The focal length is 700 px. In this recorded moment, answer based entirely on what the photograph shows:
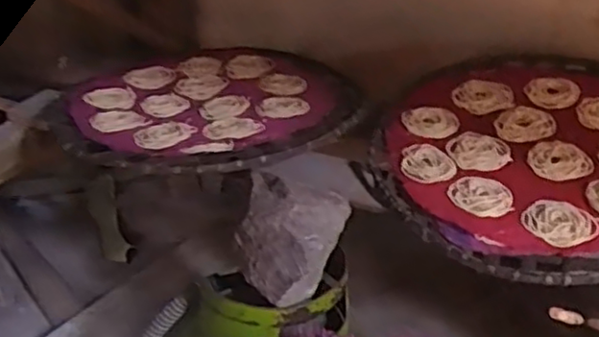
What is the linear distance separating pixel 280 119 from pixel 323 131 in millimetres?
74

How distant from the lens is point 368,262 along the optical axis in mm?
1229

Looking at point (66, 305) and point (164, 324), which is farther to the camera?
point (66, 305)

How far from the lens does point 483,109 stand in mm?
949

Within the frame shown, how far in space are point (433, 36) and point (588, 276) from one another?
0.792m

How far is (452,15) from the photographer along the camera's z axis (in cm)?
136.7

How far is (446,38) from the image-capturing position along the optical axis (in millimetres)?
1423

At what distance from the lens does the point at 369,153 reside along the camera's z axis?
0.870 meters

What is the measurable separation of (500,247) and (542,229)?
5.1 cm

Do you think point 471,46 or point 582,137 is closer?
point 582,137

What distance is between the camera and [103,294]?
1227 mm

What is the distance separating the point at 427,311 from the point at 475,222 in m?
0.479

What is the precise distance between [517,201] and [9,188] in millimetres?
1218

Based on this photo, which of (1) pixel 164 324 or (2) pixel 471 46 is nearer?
(1) pixel 164 324

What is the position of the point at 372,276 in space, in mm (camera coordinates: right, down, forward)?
(129, 191, 1235)

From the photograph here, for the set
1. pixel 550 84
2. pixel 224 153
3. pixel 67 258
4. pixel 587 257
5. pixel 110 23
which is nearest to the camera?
pixel 587 257

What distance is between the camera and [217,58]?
1110mm

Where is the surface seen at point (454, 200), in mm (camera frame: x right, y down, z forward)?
(180, 37, 817)

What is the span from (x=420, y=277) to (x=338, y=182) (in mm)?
442

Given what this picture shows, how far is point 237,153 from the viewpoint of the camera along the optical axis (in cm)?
85.2

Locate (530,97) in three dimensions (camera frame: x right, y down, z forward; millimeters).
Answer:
(313, -96, 955)

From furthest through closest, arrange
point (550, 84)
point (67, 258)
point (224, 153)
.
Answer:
point (67, 258) → point (550, 84) → point (224, 153)

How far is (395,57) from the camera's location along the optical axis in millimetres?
1459
